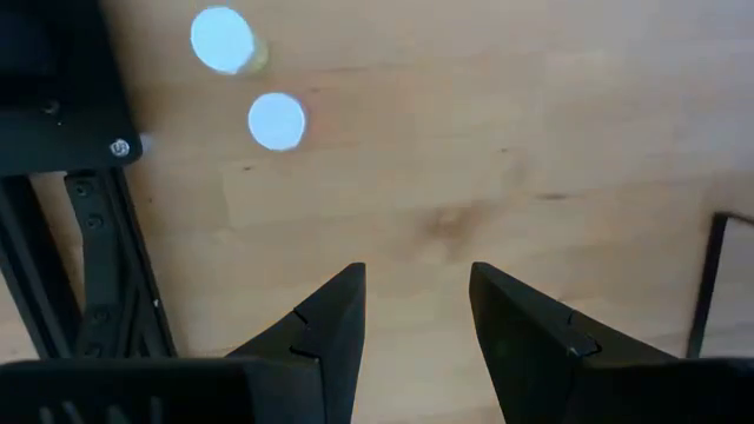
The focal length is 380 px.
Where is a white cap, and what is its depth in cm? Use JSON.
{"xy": [276, 112], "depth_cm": 18.1}
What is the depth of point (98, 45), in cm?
19.4
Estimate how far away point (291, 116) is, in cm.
18.2
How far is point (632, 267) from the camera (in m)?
0.306
